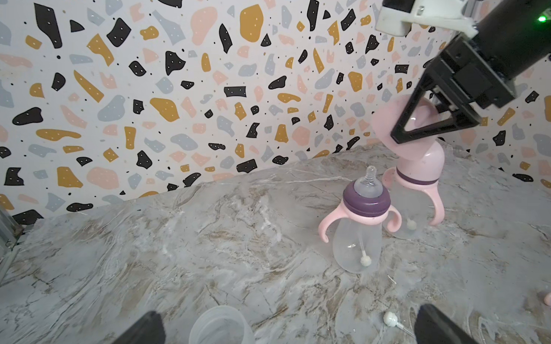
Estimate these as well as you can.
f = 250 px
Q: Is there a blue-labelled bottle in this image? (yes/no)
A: no
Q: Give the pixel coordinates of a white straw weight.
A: (390, 318)
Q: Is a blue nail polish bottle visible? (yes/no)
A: no
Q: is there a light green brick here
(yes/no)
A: no
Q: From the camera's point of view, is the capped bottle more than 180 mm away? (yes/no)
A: yes
